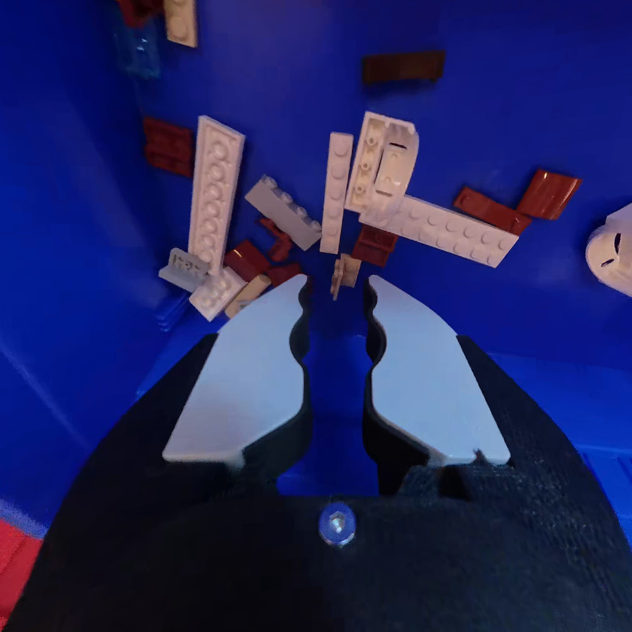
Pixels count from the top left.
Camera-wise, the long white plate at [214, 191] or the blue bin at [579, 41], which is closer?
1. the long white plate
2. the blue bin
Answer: 2
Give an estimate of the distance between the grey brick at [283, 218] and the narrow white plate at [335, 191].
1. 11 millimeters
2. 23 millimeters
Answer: 2
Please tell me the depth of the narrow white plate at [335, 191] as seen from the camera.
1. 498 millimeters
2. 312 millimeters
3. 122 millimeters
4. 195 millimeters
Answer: 3
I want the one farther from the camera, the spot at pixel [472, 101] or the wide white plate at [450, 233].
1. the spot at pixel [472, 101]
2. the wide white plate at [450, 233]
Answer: 2
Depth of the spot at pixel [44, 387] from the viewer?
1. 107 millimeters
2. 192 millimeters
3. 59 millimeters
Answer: 1
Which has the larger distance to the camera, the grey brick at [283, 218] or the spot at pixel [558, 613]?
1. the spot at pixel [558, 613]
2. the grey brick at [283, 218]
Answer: 2
